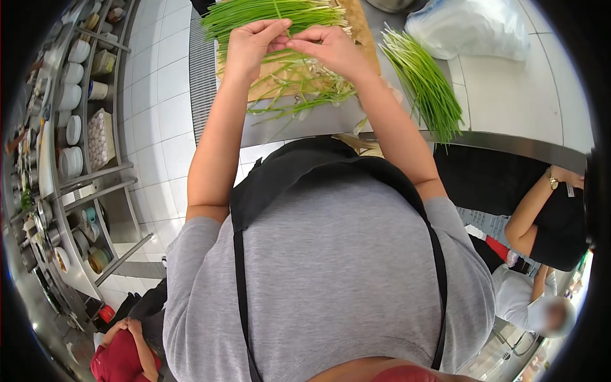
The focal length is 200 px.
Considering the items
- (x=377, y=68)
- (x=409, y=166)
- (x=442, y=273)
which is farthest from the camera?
(x=377, y=68)

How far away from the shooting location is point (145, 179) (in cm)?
119.7

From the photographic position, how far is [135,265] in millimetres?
1488

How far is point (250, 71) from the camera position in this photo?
0.20 m

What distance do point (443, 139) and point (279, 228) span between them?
480 millimetres

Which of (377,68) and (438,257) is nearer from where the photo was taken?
(438,257)

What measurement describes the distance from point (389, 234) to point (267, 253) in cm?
11.2

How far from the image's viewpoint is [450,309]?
11.1 cm

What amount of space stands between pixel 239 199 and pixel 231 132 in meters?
0.10

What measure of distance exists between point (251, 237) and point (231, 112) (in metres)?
0.16

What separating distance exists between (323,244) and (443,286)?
0.12 metres

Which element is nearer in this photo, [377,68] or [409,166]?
[409,166]

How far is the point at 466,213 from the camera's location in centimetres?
110.6

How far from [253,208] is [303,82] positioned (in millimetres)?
289

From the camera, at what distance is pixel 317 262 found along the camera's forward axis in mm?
159

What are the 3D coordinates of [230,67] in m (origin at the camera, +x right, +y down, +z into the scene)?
(-0.089, -0.162, 0.196)

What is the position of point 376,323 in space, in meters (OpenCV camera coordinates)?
(0.055, 0.094, 0.115)

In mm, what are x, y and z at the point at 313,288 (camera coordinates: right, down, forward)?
(10, 73, 143)

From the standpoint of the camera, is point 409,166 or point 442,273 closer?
point 442,273

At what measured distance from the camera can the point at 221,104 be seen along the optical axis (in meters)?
0.22

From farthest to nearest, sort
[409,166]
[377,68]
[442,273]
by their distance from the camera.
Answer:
[377,68], [409,166], [442,273]

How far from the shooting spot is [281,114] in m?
0.37

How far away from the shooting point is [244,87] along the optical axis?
0.718 feet
